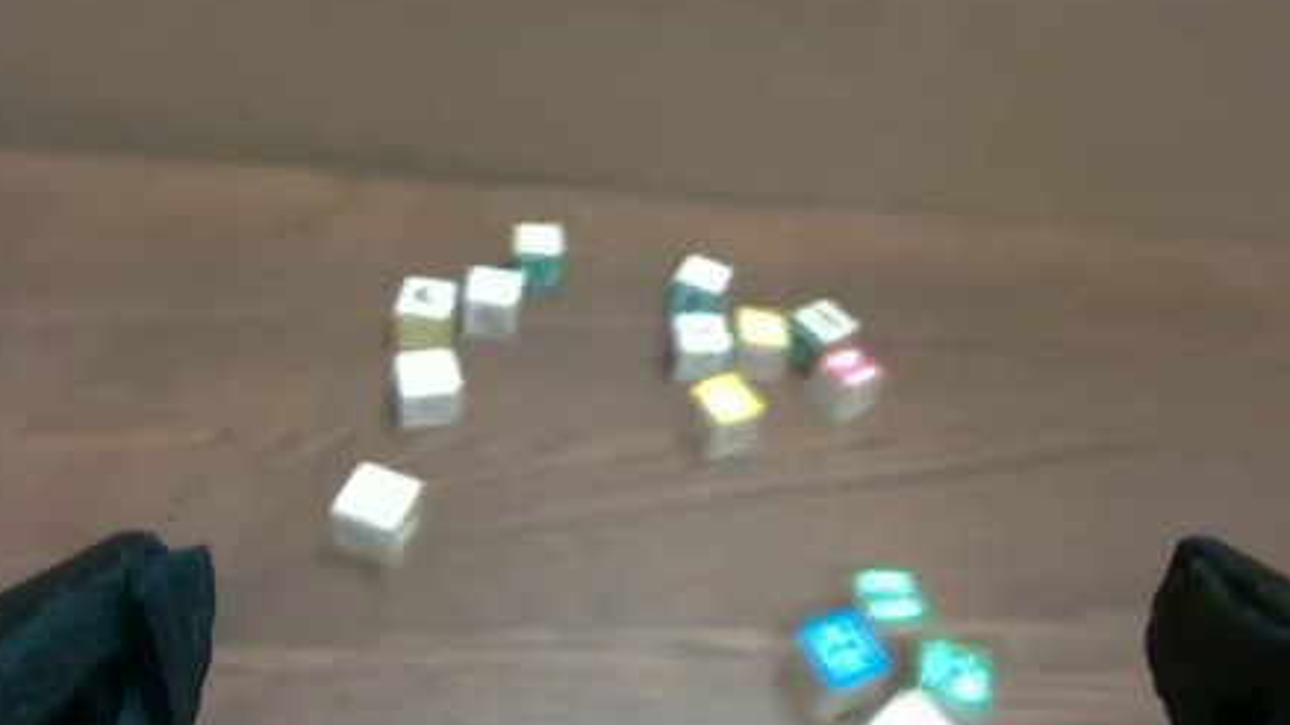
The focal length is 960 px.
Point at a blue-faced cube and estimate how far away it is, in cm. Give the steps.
Pixel: (846, 667)
Edge pixels: (821, 616), (857, 706)
Span in the image = sqrt((857 - 821)**2 + (706 - 616)**2) = 97 px
True span ~ 4.0 cm
Depth = focal length * true span / span in the image = 960 * 4.0 / 97 = 39.6 cm
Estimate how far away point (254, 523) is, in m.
0.446
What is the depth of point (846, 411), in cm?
56.7
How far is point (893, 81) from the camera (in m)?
0.719
